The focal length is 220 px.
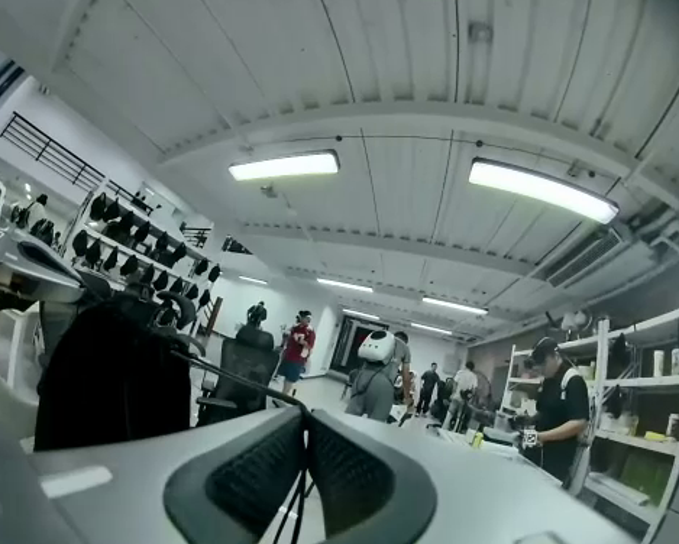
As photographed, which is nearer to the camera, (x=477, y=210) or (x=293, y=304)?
(x=477, y=210)

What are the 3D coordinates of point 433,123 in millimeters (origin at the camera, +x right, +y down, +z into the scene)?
(634, -983, 1302)

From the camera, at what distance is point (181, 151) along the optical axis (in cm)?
210.7

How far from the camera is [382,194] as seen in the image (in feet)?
7.903

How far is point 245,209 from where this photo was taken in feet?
11.215

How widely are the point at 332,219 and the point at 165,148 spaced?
2538 millimetres

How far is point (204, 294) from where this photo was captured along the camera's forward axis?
276.4 cm

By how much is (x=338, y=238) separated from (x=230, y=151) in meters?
1.873

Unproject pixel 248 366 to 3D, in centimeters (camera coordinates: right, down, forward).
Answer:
(-76.0, 79.2, 161.7)

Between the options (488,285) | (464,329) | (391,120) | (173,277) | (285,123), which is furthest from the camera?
(464,329)

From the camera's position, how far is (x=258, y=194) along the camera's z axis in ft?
9.745

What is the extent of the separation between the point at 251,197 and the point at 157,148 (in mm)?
1555

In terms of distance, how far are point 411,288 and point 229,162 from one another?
3.935m

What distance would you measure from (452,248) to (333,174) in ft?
5.882

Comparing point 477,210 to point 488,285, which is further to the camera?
point 488,285

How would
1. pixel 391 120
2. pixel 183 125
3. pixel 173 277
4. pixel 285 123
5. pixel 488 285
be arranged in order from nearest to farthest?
pixel 391 120, pixel 285 123, pixel 183 125, pixel 173 277, pixel 488 285

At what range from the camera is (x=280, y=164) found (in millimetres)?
1786

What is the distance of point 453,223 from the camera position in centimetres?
243.9

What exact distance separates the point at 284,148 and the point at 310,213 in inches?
45.73

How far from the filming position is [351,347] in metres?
4.810

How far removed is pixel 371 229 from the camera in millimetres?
3096

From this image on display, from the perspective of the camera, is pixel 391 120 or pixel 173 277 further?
pixel 173 277

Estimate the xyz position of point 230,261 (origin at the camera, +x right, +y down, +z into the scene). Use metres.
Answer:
(-2.485, -0.299, 4.675)
